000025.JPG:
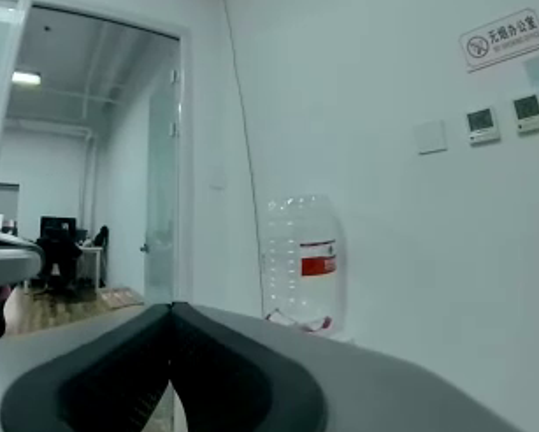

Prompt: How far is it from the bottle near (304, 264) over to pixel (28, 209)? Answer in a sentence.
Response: It comes to 4.63 meters.

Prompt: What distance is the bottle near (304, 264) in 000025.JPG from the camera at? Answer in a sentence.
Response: I'd estimate 0.84 meters.

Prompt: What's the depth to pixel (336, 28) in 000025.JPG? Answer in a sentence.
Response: It's roughly 0.93 meters from the lens.

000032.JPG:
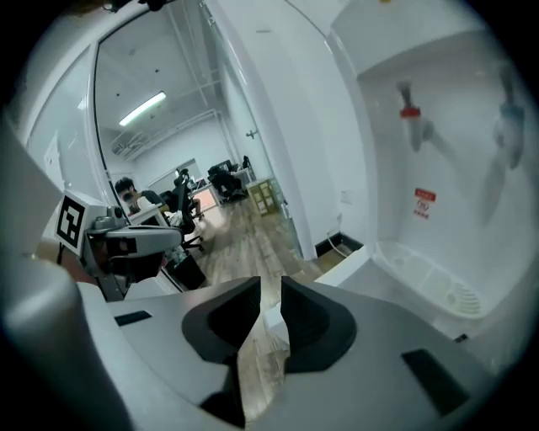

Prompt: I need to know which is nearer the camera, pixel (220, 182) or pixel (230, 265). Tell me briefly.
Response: Looks like pixel (230, 265).

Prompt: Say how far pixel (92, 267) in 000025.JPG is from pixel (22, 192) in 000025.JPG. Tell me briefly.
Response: roughly 1.81 meters

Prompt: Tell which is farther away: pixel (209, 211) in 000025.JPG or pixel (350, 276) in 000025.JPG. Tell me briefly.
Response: Pixel (209, 211) in 000025.JPG, I'd say.

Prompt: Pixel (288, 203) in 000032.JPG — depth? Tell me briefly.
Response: Depth: 0.68 meters.

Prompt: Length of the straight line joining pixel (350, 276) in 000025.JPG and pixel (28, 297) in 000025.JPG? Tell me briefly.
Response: approx 4.02 meters

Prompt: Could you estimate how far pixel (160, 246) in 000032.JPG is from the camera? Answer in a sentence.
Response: That's 0.13 meters.

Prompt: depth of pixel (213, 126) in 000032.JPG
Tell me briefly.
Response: Somewhere near 3.35 meters.

